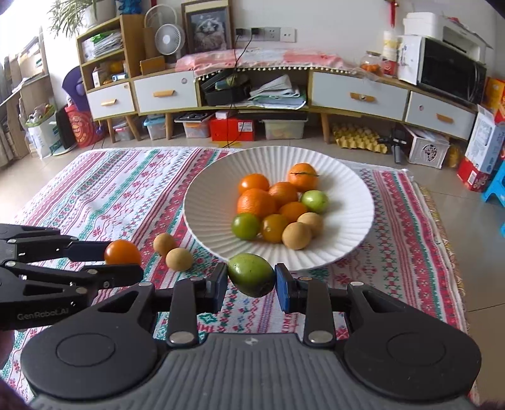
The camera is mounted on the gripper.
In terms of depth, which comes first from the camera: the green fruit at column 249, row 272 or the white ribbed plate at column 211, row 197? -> Between the green fruit at column 249, row 272 and the white ribbed plate at column 211, row 197, the one that comes first in depth is the green fruit.
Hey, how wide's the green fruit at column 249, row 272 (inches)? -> The real width of the green fruit at column 249, row 272 is roughly 1.2 inches.
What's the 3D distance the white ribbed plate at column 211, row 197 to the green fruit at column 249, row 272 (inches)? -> The Euclidean distance from the white ribbed plate at column 211, row 197 to the green fruit at column 249, row 272 measures 6.5 inches.
